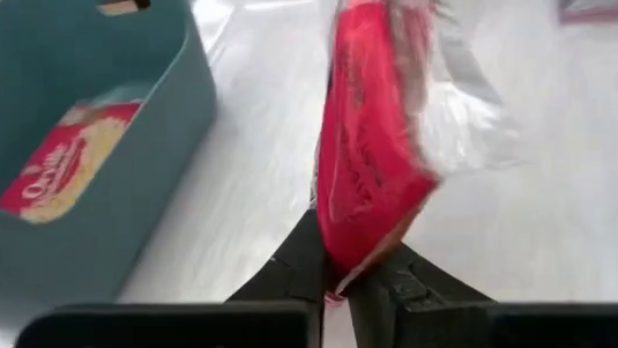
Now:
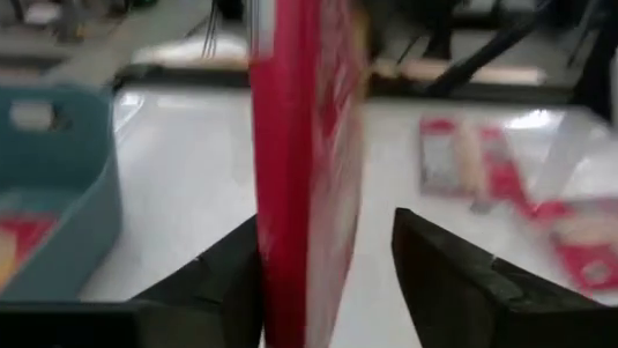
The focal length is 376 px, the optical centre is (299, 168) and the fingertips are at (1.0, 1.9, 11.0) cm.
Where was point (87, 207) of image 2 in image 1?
[172, 76]
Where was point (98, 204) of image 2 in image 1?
[184, 73]
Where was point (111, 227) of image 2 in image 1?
[205, 100]
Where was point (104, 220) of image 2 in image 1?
[196, 92]
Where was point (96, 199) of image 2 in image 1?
[180, 68]
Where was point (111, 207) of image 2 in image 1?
[201, 79]
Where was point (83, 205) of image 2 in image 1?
[168, 74]
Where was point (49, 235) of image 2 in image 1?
[140, 107]
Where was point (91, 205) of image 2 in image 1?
[176, 74]
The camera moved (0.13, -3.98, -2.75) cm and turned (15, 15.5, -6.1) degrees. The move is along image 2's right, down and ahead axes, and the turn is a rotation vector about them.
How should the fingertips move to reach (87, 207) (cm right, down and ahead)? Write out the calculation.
Same point in image 1: (172, 76)
Lens distortion: small
Corrected for the turn = (172, 76) rotated by (-15, -15.5, 6.1) degrees = (58, 151)
Shift in y = 151 − 207 = -56 px
Pixels from centre = 151 − 168 = -17 px
Depth = (focal length × move down − pixels from centre × move ahead) ÷ shift = (376 × (-3.98) − (-17) × (-2.75)) ÷ (-56) = (-1496.48 − 46.75) ÷ (-56) = -1543.23 ÷ (-56) = 27.6 cm
Right of the camera ≈ -15.7 cm
Down from the camera ≈ 2.9 cm
From the fingertips = (right, down, depth) − fingertips = (-15.7, 2.9, 27.6) − (1.0, 1.9, 11.0) = (-16.7, 1.0, 16.6) cm
Between the fingers? no
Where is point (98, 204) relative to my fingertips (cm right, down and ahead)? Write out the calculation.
Same point in image 1: (184, 73)
Lens distortion: small
Corrected for the turn = (184, 73) rotated by (-15, -15.5, 6.1) degrees = (73, 150)
Shift in y = 150 − 204 = -54 px
Pixels from centre = 150 − 168 = -18 px
Depth = (focal length × move down − pixels from centre × move ahead) ÷ shift = (376 × (-3.98) − (-18) × (-2.75)) ÷ (-54) = (-1496.48 − 49.5) ÷ (-54) = -1545.98 ÷ (-54) = 28.6 cm
Right of the camera ≈ -15.4 cm
Down from the camera ≈ 2.8 cm
From the fingertips = (right, down, depth) − fingertips = (-15.4, 2.8, 28.6) − (1.0, 1.9, 11.0) = (-16.4, 0.9, 17.6) cm
Between the fingers? no
